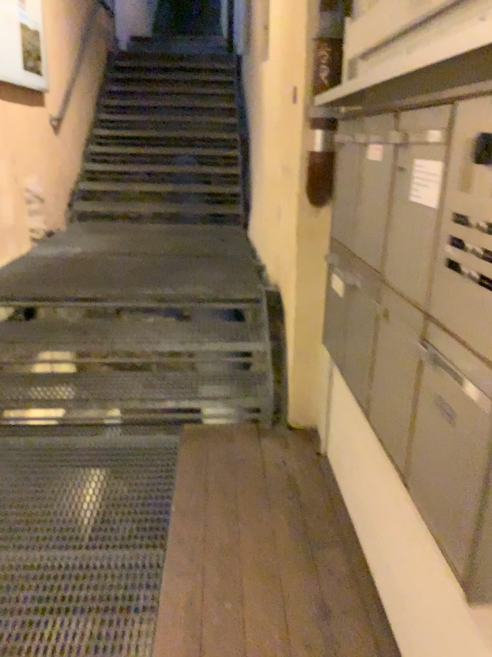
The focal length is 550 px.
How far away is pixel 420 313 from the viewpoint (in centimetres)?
111

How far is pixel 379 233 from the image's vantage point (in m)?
1.40

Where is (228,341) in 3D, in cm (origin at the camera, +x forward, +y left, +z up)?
(284, 9, -10)

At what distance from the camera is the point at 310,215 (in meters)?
2.21

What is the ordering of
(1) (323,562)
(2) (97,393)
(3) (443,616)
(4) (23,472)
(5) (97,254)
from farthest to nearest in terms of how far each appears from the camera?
(5) (97,254)
(2) (97,393)
(4) (23,472)
(1) (323,562)
(3) (443,616)

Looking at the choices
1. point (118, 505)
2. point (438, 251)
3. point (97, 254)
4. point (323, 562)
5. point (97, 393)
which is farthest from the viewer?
point (97, 254)

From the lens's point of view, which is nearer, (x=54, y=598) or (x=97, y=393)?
(x=54, y=598)

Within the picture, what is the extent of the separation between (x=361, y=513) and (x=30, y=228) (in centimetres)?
330

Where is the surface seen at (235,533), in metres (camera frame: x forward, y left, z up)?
(1.90, 0.03, -0.73)

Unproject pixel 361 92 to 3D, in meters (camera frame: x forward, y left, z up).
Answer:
(1.49, -0.32, 0.62)

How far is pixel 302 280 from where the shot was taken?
7.78 feet

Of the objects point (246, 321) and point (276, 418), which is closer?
point (276, 418)

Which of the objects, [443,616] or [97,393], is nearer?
[443,616]

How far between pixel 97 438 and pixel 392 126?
72.1 inches

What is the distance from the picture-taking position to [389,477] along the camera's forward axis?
1491mm

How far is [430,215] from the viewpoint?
1055 millimetres

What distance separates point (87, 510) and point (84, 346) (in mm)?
977

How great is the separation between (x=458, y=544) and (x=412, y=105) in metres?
0.88

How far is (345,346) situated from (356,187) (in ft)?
1.61

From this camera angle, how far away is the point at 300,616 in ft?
5.15

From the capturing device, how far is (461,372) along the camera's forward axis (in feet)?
3.04

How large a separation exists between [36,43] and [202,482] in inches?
140

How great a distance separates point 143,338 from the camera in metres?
2.83
